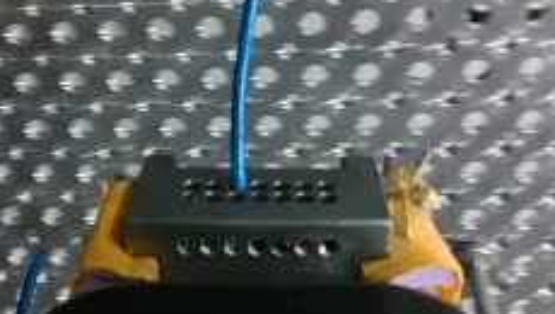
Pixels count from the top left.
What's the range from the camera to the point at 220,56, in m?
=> around 0.286 m
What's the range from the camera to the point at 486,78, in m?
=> around 0.278 m
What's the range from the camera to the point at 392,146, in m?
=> around 0.291 m
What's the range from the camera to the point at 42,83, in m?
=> around 0.300 m
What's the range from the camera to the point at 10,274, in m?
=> around 0.331 m
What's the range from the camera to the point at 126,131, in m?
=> around 0.302 m
